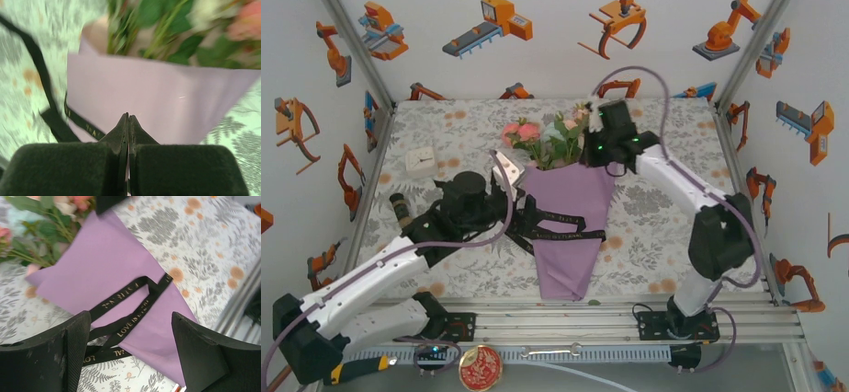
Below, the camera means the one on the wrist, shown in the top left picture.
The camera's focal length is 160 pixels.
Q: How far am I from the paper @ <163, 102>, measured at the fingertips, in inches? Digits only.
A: 3.8
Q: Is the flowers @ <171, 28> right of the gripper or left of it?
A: right
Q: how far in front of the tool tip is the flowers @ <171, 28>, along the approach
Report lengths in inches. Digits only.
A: 5.4
